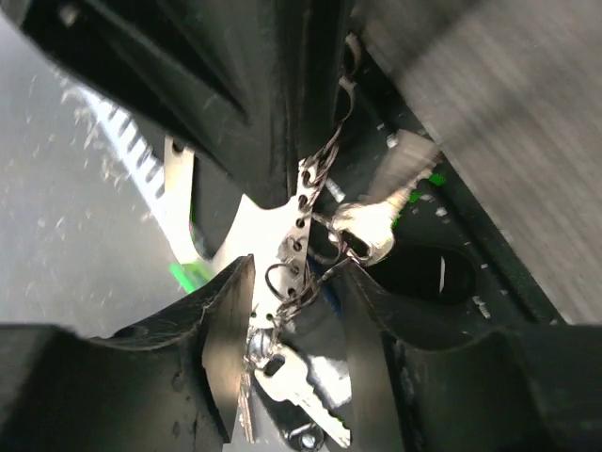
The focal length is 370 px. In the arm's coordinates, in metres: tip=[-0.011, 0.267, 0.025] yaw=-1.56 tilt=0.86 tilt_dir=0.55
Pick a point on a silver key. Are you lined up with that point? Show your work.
Silver key: at (287, 385)
Where the gripper would land, going straight down: (305, 265)
Offset right in the image ≈ -0.009 m
Offset up in the image ≈ -0.059 m
Image right, in the arm's axes = (cos(yaw), sin(yaw)) = (cos(-1.56), sin(-1.56)) = (0.011, -1.000)
Image up, in the arm's axes = (-sin(yaw), cos(yaw)) = (1.000, 0.011)
Move = offset right * image right + offset up * image up = -0.009 * (0.011, -1.000) + (-0.059) * (1.000, 0.011) = (-0.059, 0.008) m
Goal = tip + move = (-0.011, 0.267) + (-0.059, 0.008) = (-0.070, 0.275) m
Length of the move = sqrt((-0.059)^2 + 0.008^2) = 0.060 m
Lined up (within 0.02 m)? 0.060 >= 0.02, so no
